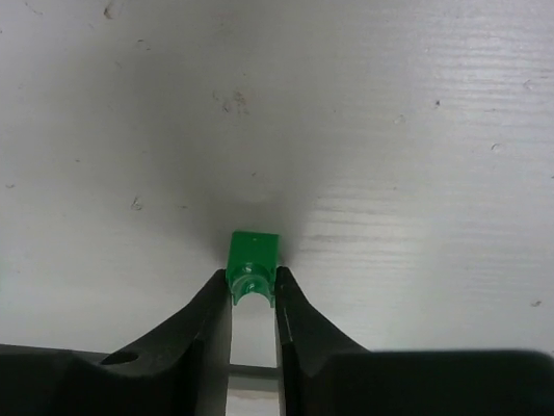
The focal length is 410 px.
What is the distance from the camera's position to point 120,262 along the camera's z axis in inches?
6.24

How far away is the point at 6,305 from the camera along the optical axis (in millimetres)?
191

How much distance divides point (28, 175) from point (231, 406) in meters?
0.19

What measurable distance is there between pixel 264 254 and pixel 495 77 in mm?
80

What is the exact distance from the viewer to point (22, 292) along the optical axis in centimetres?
18.1

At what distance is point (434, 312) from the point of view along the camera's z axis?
167 millimetres

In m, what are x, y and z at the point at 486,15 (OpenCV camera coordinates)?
(0.043, -0.040, 0.086)

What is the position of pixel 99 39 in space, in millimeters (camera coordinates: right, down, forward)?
(-41, -39, 96)

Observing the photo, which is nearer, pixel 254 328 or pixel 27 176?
pixel 27 176

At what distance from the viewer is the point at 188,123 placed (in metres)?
0.11

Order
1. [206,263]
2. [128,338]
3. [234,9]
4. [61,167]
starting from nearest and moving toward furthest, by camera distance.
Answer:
[234,9] < [61,167] < [206,263] < [128,338]

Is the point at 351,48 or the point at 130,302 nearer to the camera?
the point at 351,48

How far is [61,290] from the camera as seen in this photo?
0.18 metres

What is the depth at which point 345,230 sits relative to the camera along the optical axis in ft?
0.45

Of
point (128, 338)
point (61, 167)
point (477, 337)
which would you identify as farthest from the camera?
point (128, 338)

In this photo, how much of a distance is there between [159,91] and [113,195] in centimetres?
4.4

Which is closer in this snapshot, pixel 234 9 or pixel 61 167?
pixel 234 9

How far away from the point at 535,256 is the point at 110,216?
14.5cm

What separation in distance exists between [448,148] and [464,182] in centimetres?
1.4

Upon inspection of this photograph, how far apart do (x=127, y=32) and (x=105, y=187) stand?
53 mm

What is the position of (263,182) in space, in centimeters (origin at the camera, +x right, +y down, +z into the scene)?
(-0.4, -0.8, 12.4)

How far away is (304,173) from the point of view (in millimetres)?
120

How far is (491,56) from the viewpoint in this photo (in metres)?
0.09
